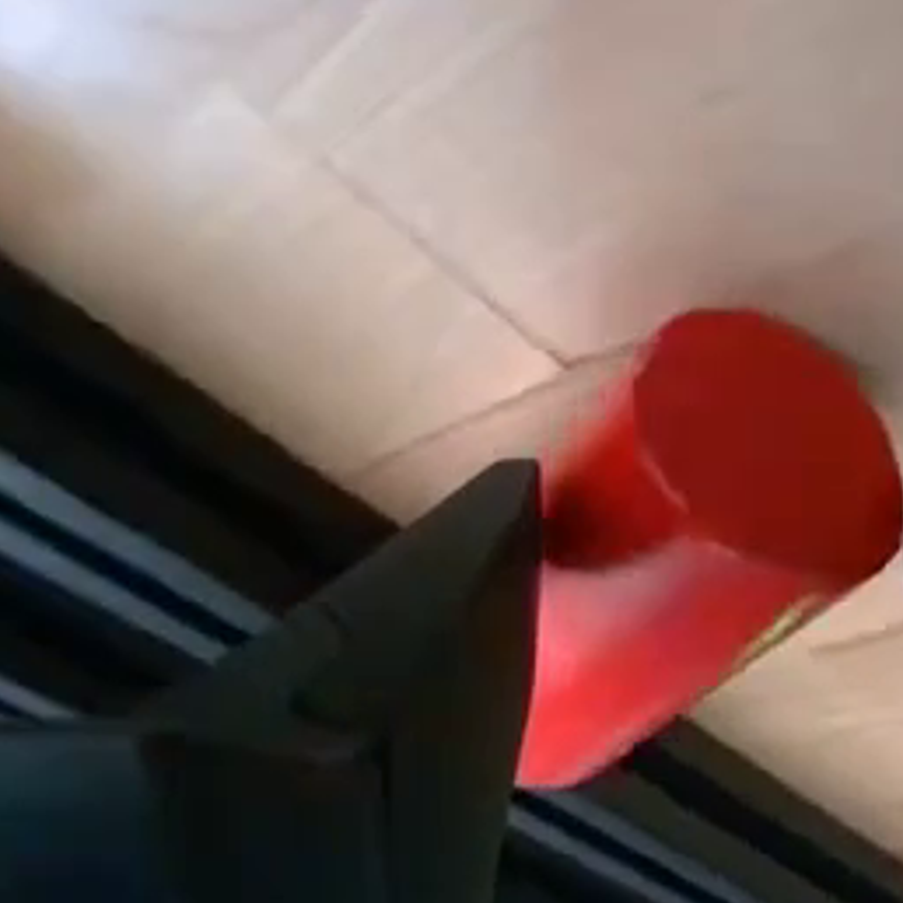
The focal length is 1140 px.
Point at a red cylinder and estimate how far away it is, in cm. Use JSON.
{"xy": [715, 491], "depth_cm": 10.0}
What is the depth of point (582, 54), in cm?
9.5
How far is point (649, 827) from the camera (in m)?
0.17
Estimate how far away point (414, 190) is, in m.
0.11
